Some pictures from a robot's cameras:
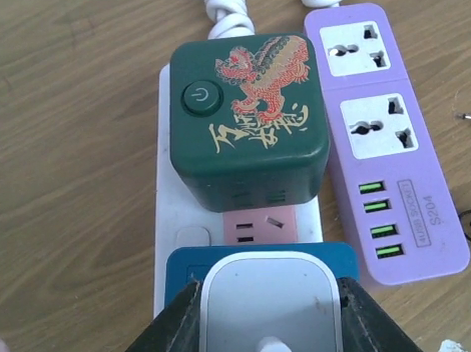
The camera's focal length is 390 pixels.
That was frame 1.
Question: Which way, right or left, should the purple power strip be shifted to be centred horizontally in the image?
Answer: left

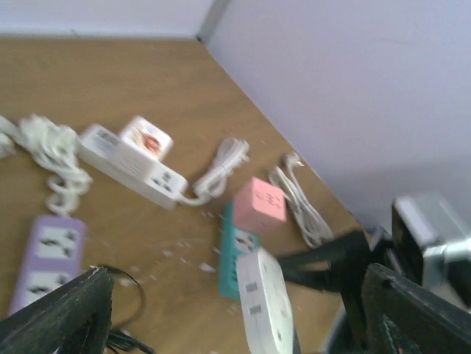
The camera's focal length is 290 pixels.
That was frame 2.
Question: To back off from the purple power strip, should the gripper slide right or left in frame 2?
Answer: right

